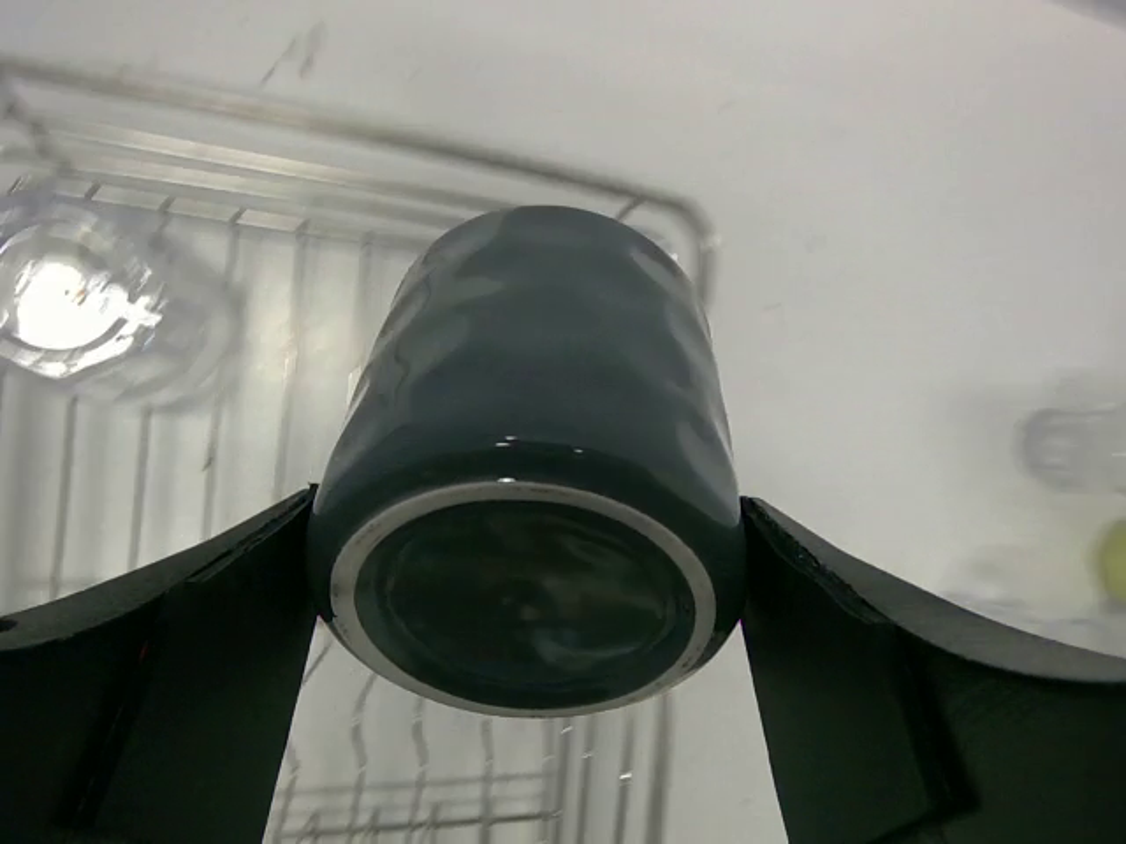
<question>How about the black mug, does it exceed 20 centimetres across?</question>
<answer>nope</answer>
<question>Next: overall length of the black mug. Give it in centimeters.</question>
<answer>~11.0 centimetres</answer>
